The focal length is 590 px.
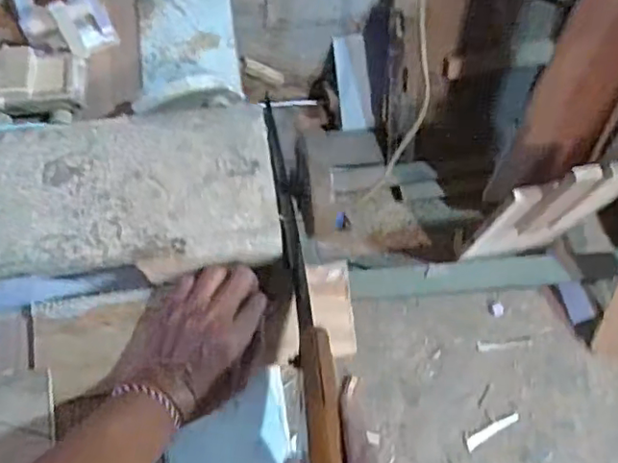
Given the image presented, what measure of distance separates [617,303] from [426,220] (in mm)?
429

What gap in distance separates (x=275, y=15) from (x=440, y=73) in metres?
0.364

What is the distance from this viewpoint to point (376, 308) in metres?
1.274

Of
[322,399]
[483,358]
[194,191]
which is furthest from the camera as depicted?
[483,358]

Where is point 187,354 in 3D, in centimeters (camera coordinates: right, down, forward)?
(-8.4, 8.5, 41.0)

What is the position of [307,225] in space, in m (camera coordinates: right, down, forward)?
(-0.004, -0.014, 1.299)

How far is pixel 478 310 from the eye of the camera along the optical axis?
125.6 centimetres

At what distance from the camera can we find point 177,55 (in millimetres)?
555

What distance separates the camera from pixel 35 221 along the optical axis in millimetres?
413

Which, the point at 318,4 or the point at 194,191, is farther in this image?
the point at 318,4

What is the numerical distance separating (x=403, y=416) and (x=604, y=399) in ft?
1.362

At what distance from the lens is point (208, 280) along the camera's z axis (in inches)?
16.92

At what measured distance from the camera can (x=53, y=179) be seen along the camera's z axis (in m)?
0.429

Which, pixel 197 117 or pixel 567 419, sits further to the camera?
pixel 567 419

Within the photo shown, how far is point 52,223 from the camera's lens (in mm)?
415

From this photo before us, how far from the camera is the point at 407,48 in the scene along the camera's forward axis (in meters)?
1.179

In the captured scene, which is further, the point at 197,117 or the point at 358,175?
the point at 358,175

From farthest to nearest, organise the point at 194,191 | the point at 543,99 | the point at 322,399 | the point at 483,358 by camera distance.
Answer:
1. the point at 483,358
2. the point at 543,99
3. the point at 194,191
4. the point at 322,399

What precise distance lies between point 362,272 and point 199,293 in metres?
0.879

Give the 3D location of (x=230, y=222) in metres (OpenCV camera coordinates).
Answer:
(-0.056, -0.007, 0.423)

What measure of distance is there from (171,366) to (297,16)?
0.943 metres

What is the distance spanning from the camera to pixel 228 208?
16.77 inches

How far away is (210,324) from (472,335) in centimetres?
93.8
